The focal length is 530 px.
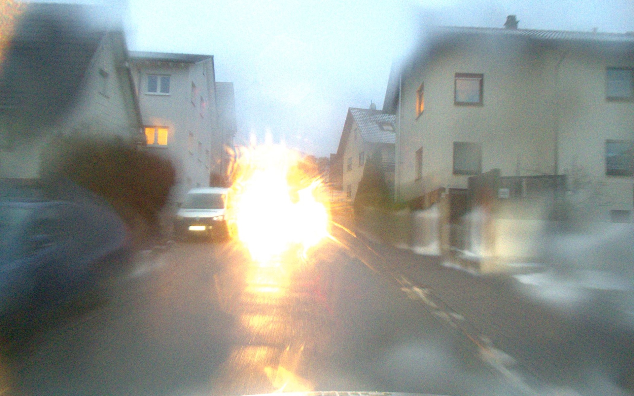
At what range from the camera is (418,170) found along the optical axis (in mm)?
25102

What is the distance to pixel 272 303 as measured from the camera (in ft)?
25.4

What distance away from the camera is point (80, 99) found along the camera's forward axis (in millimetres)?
19337

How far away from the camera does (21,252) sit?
17.6 feet

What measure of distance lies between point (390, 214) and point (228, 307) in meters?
18.1

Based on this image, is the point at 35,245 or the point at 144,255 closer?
the point at 35,245

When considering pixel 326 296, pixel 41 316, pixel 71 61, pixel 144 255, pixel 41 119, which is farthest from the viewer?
pixel 71 61

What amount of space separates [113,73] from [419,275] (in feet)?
56.1

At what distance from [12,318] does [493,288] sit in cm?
677

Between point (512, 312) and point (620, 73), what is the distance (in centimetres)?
1771

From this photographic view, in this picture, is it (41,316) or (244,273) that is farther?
(244,273)

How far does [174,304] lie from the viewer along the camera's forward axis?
7545mm

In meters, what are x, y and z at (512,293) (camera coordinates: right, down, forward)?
(2.96, 1.46, 8.26)

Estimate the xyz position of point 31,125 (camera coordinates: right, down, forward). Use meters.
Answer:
(-9.73, -2.21, 17.83)

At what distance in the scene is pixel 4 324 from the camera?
5.02 metres

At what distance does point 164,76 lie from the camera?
3103cm

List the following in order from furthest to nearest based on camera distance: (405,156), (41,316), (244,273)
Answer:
(405,156) → (244,273) → (41,316)

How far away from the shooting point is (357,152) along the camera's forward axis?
5546 cm

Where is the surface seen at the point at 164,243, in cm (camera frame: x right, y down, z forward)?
(-504, 149, 1710)

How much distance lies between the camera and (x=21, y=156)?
17.8 m

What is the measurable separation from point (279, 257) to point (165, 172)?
10831 mm

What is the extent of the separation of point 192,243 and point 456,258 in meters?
8.93

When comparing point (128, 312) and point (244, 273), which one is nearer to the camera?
point (128, 312)
